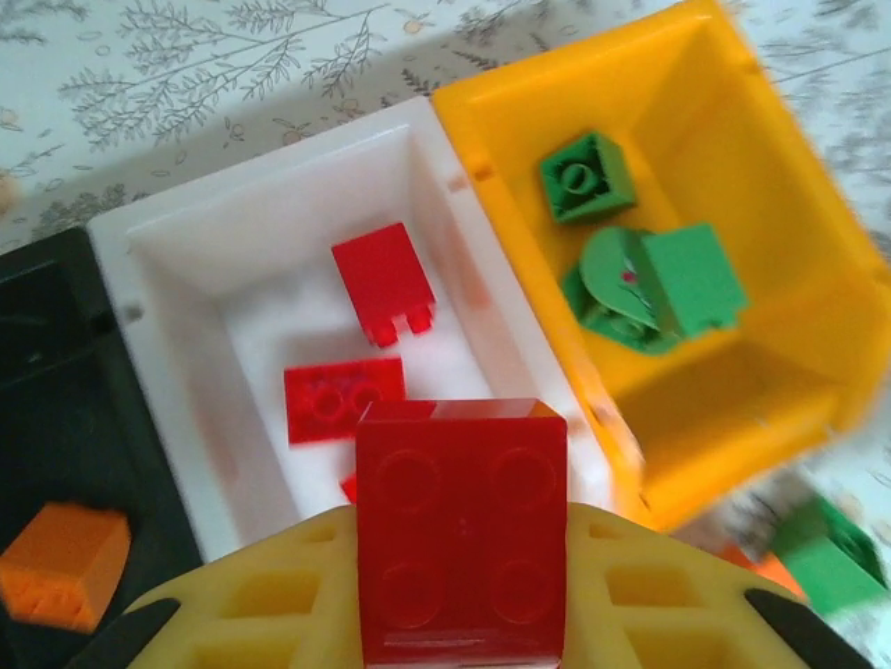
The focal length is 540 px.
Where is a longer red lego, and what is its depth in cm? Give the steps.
Location: (462, 480)
Opposite edges: (358, 533), (564, 533)
Span in the image = 564 - 358 = 206 px
True span ≈ 3.1 cm
Distance = focal length * true span / span in the image = 540 * 3.1 / 206 = 8.1 cm
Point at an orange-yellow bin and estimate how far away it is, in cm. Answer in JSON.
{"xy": [716, 410], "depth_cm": 24.8}
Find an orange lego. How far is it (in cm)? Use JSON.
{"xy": [63, 565], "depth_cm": 19.7}
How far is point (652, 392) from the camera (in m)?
0.249
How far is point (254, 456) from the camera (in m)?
0.204
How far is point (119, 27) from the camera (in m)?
0.274
